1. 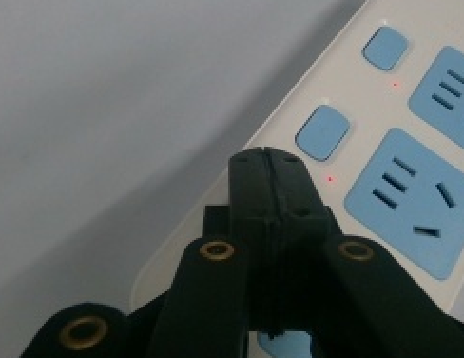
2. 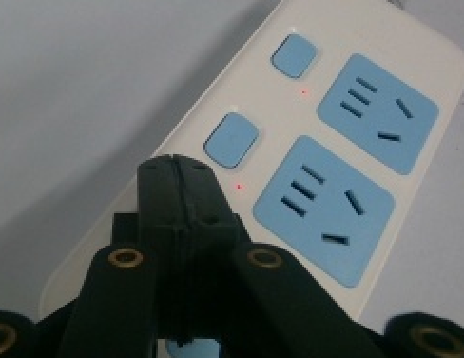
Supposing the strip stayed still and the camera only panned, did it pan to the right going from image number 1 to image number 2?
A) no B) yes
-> B)
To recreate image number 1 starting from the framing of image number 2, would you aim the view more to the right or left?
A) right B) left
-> B)
